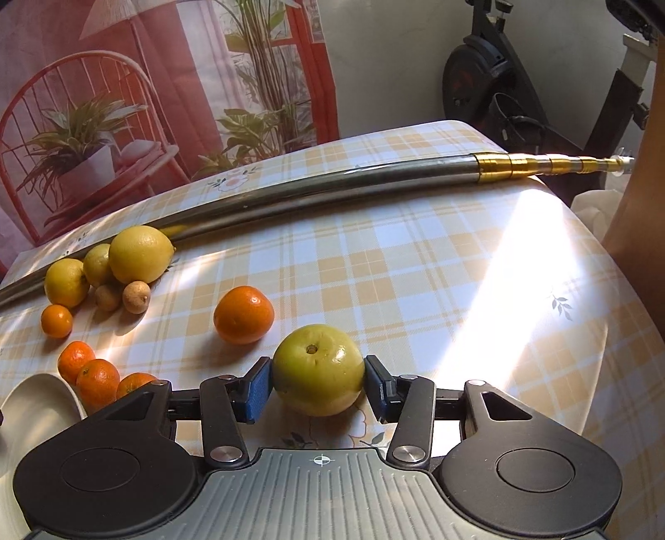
**Quick one: depth of the point at (131, 273) (m)?**
0.235m

**Guess how far the point at (171, 481) is from the lens. (in m)**
0.046m

**Could you estimate how far the point at (545, 260) is from the camera (m)?**
0.195m

**What is the distance between the camera and the point at (425, 276) (m)?**
0.209m

**Am I right that the point at (427, 180) is closer to the camera than the point at (541, 393), or not? (Y/N)**
N

**Need depth of the point at (139, 239) from the camera. (in m)**
0.235m

